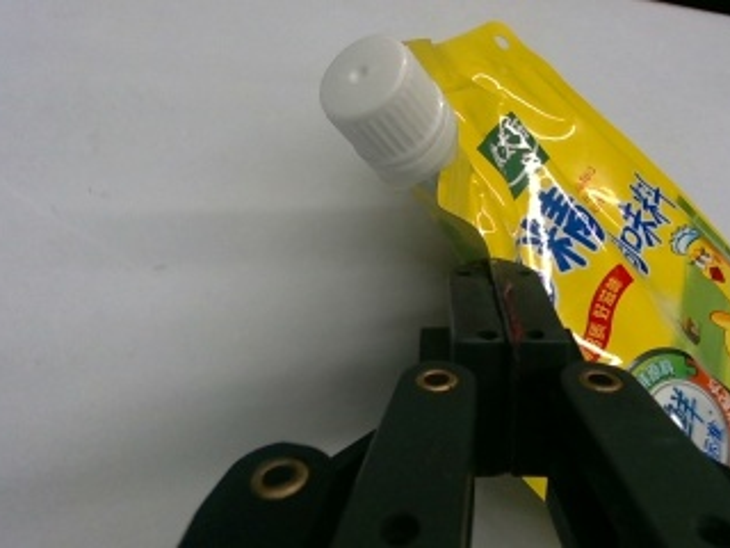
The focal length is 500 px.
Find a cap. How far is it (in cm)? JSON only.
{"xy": [386, 108], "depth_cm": 9.8}
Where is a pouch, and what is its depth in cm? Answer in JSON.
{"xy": [644, 261], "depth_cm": 14.0}
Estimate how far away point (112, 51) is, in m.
0.18
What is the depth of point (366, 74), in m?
0.10
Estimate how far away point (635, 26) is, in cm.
38.0
